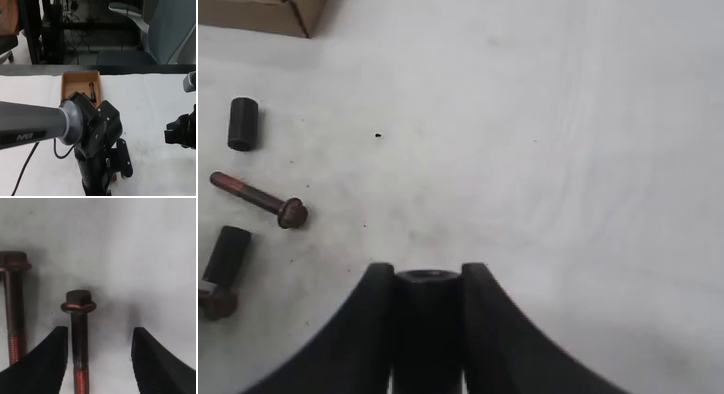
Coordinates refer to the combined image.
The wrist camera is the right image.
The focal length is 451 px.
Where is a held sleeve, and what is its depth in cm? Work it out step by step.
Position in the image: (427, 331)
Opposite edges: (394, 341), (464, 341)
Size in pixels = 464 - 394 = 70 px
Real size ≈ 1.6 cm
Depth = focal length · real size / size in pixels = 451 · 1.6 / 70 = 10.3 cm
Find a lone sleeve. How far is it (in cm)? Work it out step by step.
Position in the image: (243, 122)
Opposite edges: (242, 151), (245, 97)
Size in pixels = √((245 - 242)² + (151 - 97)²) = 54 px
Real size ≈ 3.8 cm
Depth = focal length · real size / size in pixels = 451 · 3.8 / 54 = 31.7 cm
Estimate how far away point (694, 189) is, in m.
0.271
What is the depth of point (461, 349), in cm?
10.6
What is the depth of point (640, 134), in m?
0.289
